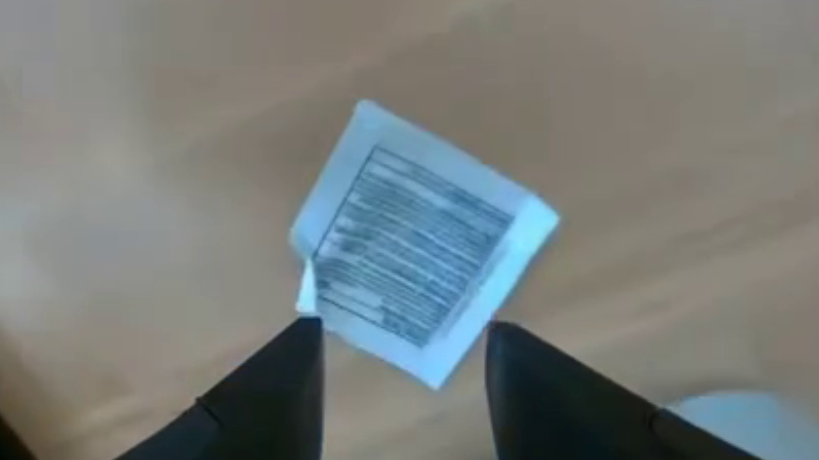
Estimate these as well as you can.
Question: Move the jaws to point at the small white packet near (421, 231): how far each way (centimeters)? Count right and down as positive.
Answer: [+0.4, -0.9]

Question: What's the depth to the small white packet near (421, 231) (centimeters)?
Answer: 14.4

